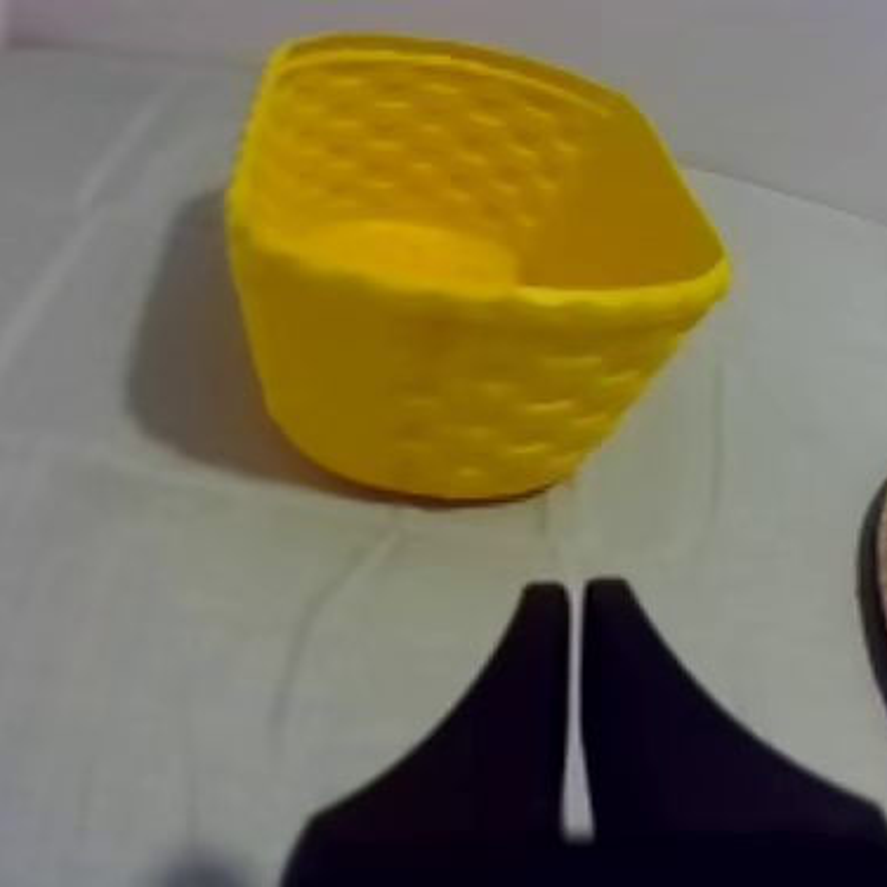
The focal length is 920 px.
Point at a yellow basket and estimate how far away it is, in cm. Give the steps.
Pixel: (439, 343)
Edge pixels: (228, 225), (691, 324)
Size in the image = √((691 - 228)² + (324 - 225)²) = 473 px
Physical size ≈ 17.0 cm
Distance = focal length · physical size / size in the image = 920 · 17.0 / 473 = 33.1 cm
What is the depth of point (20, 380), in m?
0.367
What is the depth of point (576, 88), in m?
0.466
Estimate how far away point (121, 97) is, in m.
0.581
